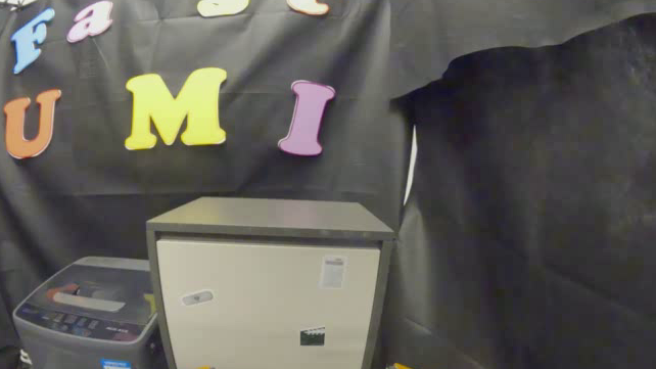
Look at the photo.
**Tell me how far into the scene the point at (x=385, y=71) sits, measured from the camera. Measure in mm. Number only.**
1054

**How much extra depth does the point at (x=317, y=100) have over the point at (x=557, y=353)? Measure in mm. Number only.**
663

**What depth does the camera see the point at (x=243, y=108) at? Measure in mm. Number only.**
1049

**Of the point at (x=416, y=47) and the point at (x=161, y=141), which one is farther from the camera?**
point at (x=161, y=141)

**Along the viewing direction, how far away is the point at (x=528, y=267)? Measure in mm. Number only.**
549

